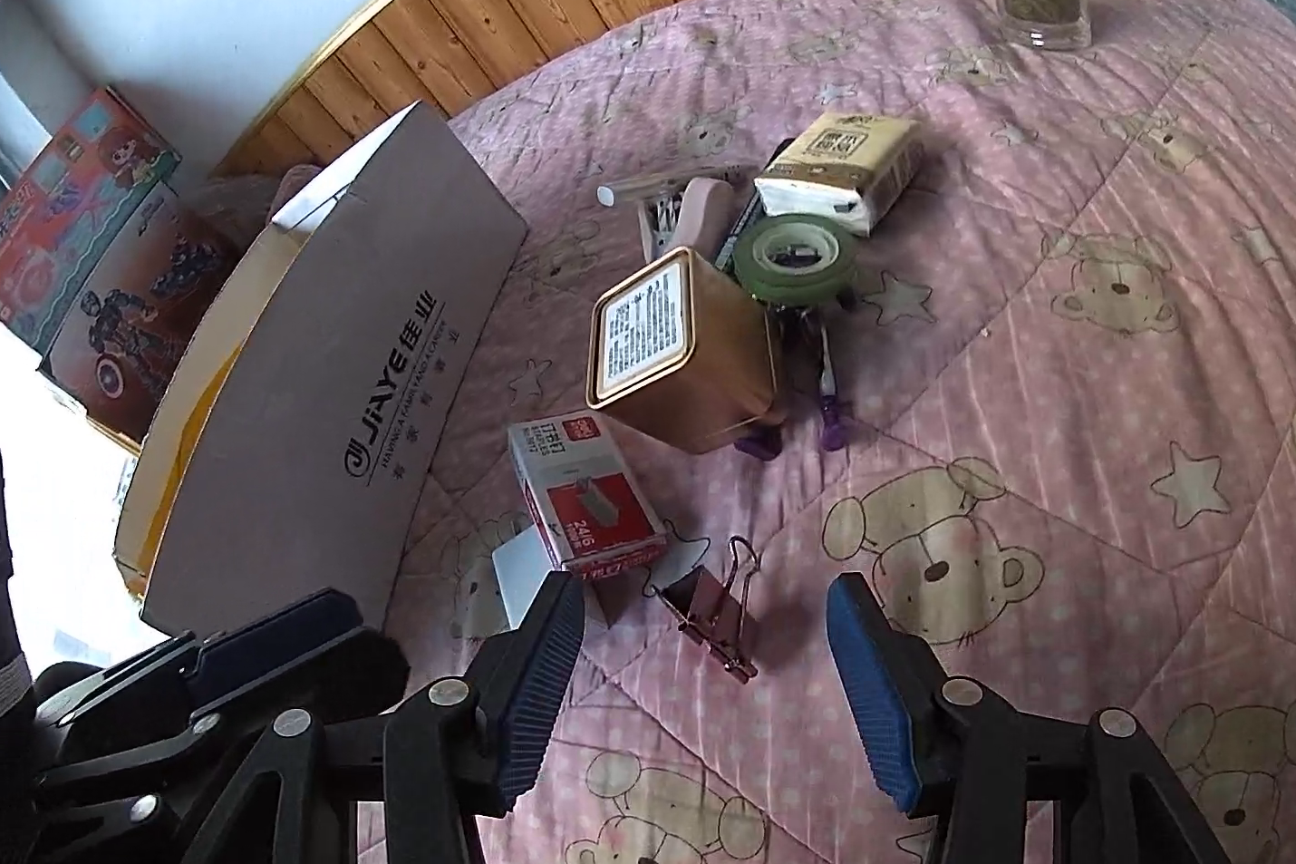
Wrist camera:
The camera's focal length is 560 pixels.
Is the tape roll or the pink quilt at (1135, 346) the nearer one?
The pink quilt

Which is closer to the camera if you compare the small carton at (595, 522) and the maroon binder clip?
The maroon binder clip

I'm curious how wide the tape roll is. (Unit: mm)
48 millimetres

